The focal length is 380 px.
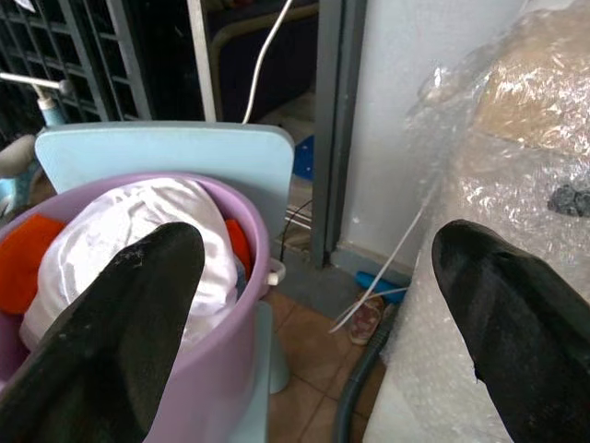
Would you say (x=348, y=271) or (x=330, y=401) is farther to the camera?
(x=348, y=271)

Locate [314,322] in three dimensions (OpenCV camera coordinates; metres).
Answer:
(0.054, 0.293, 1.052)

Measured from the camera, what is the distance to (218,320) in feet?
1.301

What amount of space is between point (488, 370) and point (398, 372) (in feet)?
1.244

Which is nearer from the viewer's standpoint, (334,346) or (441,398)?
(441,398)

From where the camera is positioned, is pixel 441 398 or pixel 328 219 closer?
pixel 441 398

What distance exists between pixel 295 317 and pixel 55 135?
742mm

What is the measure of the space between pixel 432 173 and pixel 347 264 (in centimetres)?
88.9

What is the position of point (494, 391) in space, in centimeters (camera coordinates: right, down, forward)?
(4.2, 3.6, 7.8)

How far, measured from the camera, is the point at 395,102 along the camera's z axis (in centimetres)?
86.2

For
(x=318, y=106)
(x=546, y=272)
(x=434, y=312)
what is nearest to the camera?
(x=546, y=272)

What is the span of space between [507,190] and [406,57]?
2.146ft

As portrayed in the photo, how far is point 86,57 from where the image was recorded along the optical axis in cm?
123.7

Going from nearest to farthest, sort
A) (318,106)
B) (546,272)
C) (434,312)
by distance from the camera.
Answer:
1. (546,272)
2. (434,312)
3. (318,106)

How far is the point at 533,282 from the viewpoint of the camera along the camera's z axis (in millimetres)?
68

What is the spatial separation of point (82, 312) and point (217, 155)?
50.6 centimetres

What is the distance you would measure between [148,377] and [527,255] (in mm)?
78

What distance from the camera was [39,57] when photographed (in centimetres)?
140.4

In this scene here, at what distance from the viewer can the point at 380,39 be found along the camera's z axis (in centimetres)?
80.8

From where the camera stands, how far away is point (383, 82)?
2.796 feet

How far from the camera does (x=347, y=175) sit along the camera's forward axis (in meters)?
1.021

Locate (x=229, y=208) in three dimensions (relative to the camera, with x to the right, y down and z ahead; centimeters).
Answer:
(-9.1, -1.3, 51.5)

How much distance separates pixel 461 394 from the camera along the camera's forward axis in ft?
1.094
